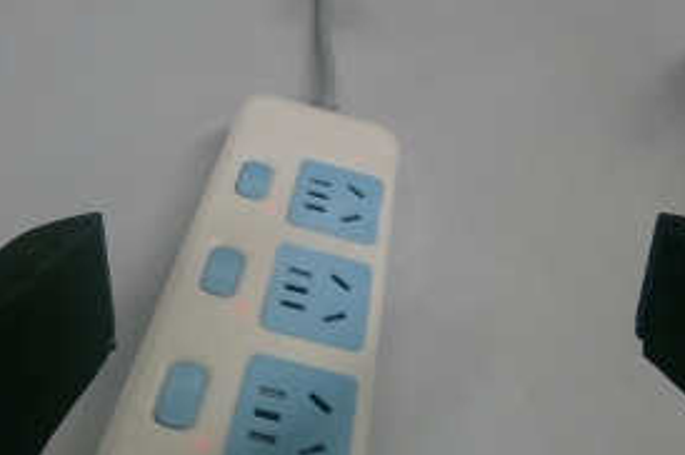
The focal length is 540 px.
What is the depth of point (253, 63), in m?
0.295
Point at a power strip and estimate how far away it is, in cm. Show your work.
Pixel: (281, 298)
Opposite edges: (163, 292), (379, 316)
Span in pixels = sqrt((379 - 163)**2 + (316 - 292)**2) = 217 px
Physical span ~ 7.2 cm
Distance = focal length * physical span / span in pixels = 540 * 7.2 / 217 = 17.9 cm
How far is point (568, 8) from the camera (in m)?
0.408
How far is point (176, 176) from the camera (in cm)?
23.7
